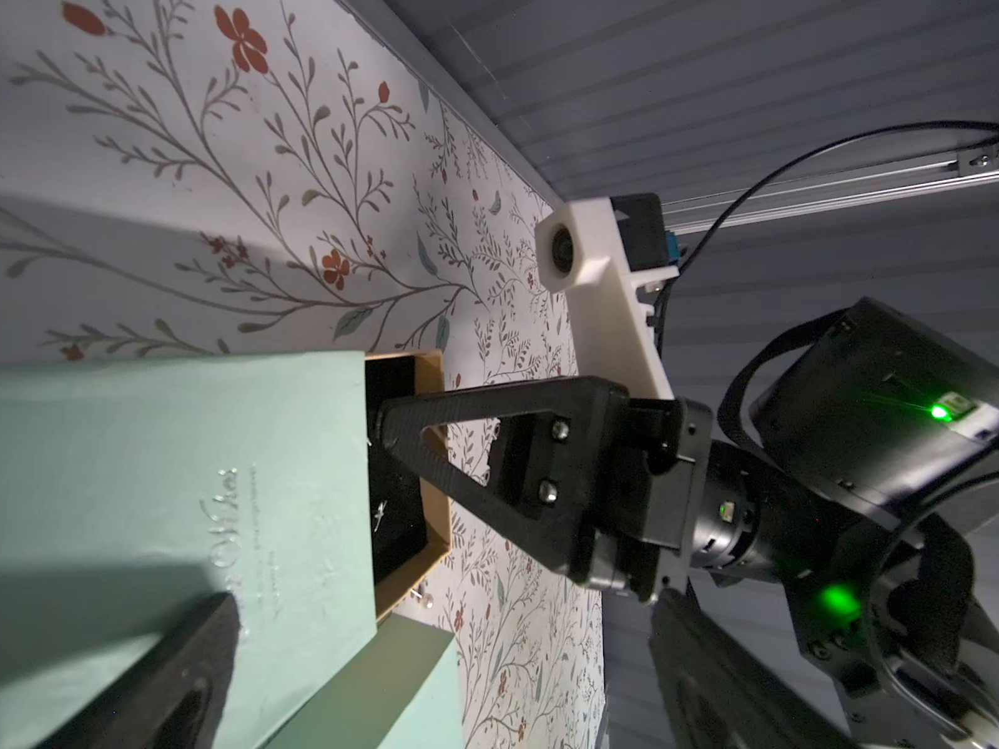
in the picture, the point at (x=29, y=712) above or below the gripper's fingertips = below
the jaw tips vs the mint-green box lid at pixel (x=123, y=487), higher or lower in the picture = lower
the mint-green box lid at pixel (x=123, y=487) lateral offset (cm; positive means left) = 6.0
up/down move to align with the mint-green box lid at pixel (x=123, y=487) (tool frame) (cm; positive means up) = 3.4
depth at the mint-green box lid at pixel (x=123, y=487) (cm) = 8.0
